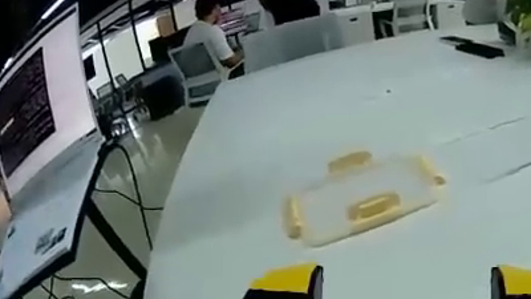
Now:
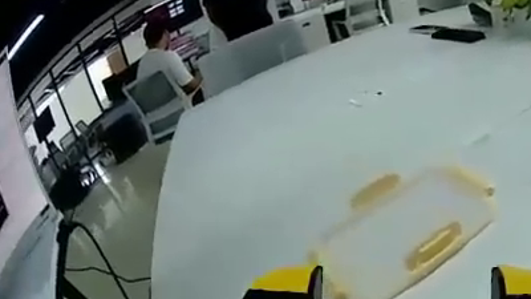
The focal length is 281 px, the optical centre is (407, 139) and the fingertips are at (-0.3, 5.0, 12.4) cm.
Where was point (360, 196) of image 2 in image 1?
[336, 163]
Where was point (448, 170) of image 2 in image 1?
[411, 159]
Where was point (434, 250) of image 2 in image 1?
[373, 210]
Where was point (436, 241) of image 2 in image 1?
[374, 202]
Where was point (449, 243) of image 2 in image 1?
[387, 209]
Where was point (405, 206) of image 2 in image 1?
[367, 179]
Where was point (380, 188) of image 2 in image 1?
[352, 160]
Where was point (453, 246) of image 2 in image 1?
[392, 213]
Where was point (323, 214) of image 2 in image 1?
[307, 174]
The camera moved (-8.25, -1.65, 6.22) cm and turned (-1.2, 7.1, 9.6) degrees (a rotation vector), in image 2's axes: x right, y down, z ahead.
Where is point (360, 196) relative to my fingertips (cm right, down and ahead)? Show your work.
In image 1: (336, 163)
Lens distortion: small
Without the rotation = (336, 163) rotated by (1.2, -7.1, -9.6) degrees = (303, 173)
Parallax in x = 303 − 360 = -57 px
Pixels from centre = 303 − 407 = -104 px
Depth = (focal length × move right − pixels from centre × move ahead) / parallax = (281 × (-8.25) − (-104) × 6.22) / (-57) = (-2318.25 − (-646.88)) / (-57) = -1671.37 / (-57) = 29.3 cm
Right of the camera = (x − centre x) × depth / focal length = (360 − 407) × 29.3 / 281 = -4.9 cm
Down from the camera = (y − centre y) × depth / focal length = (196 − 139) × 29.3 / 281 = 5.9 cm
Offset = (right, down, depth) − fingertips = (-4.9, 5.9, 29.3) − (-0.3, 5.0, 12.4) = (-4.6, 0.9, 16.9) cm
Would closing now pinch that exact spot? no
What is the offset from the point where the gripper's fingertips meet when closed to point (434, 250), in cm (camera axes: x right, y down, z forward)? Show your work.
In image 1: (373, 210)
Lens distortion: small
Without the rotation = (373, 210) rotated by (1.2, -7.1, -9.6) degrees = (350, 213)
Parallax in x = 350 − 434 = -84 px
Pixels from centre = 350 − 407 = -57 px
Depth = (focal length × move right − pixels from centre × move ahead) / parallax = (281 × (-8.25) − (-57) × 6.22) / (-84) = (-2318.25 − (-354.54)) / (-84) = -1963.71 / (-84) = 23.4 cm
Right of the camera ≈ 2.4 cm
Down from the camera ≈ 9.7 cm
Offset = (right, down, depth) − fingertips = (2.4, 9.7, 23.4) − (-0.3, 5.0, 12.4) = (2.7, 4.7, 11.0) cm
Would closing now pinch that exact spot? no
